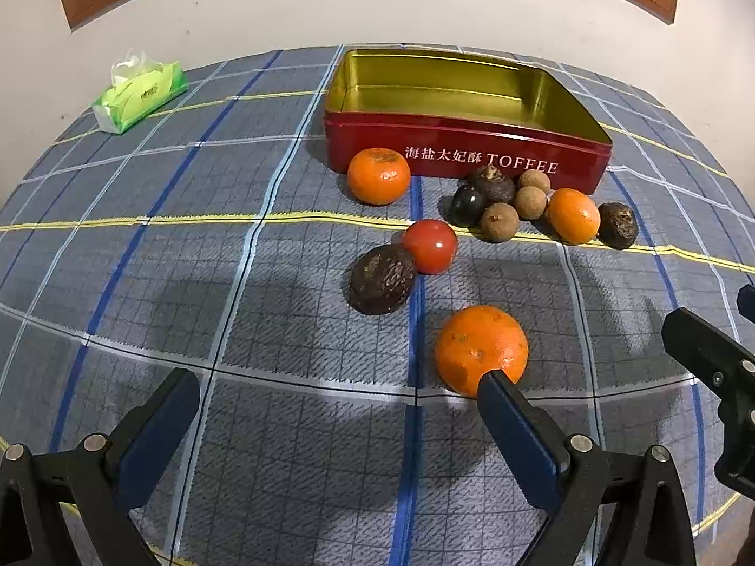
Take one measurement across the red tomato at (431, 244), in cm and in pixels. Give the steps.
Physical span: about 3.1 cm
Edges: (418, 221), (446, 270)
Span in the image = sqrt((446 - 418)^2 + (270 - 221)^2) = 56 px
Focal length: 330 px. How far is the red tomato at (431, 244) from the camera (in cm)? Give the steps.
Distance = focal length * physical span / span in the image = 330 * 3.1 / 56 = 18.3 cm
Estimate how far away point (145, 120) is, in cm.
38.1
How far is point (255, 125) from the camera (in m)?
0.312
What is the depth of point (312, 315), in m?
0.175
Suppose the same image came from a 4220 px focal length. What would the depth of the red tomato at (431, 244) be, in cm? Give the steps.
Distance = focal length * physical span / span in the image = 4220 * 3.1 / 56 = 233.6 cm
